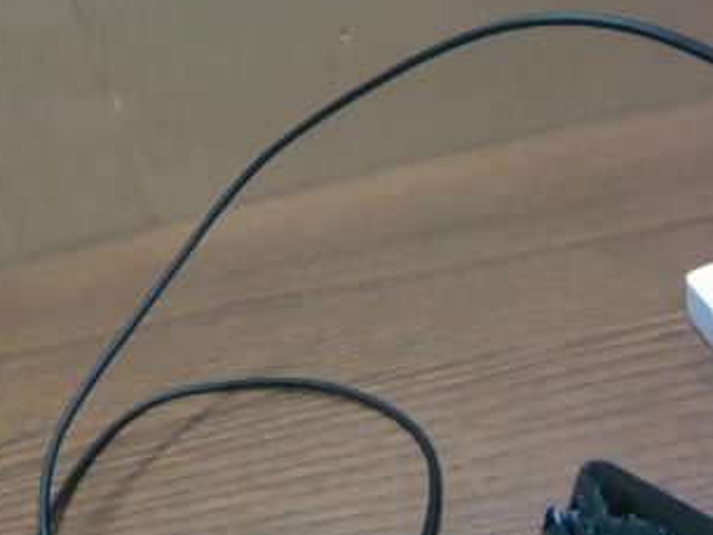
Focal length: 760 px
1. In this picture, how far from the camera is the surface at (x=364, y=69)?
59.1 centimetres
2. How far back from the lens is the surface at (x=5, y=118)?
59.6 centimetres
3. how far away is the surface at (x=472, y=500) from the camera in this shot
33.3 centimetres
4. What's the depth to the surface at (x=404, y=226)?
54.2 centimetres
5. Depth reading at the surface at (x=118, y=362)?
47.3 centimetres
